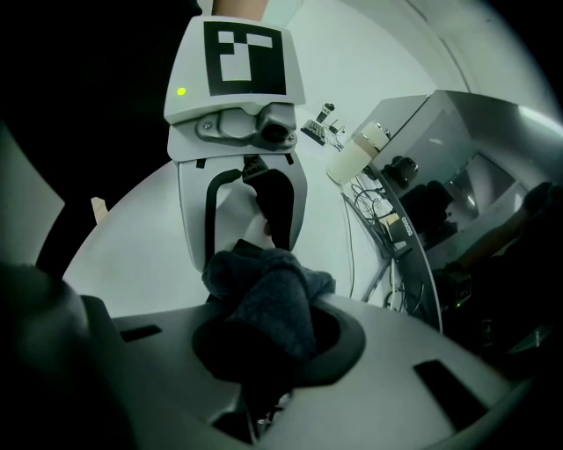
- closer: the surface at x=352, y=212 or the surface at x=211, y=254: the surface at x=211, y=254
- the surface at x=230, y=249 vs the surface at x=357, y=123 nearer: the surface at x=230, y=249
- the surface at x=190, y=231 z-depth: 8.7 centimeters
- the surface at x=361, y=153 z-depth: 30.2 centimeters
- camera depth of the surface at x=190, y=160: 7.7 centimeters
- the surface at x=361, y=153 ↔ the surface at x=230, y=249 distance: 38.5 centimeters
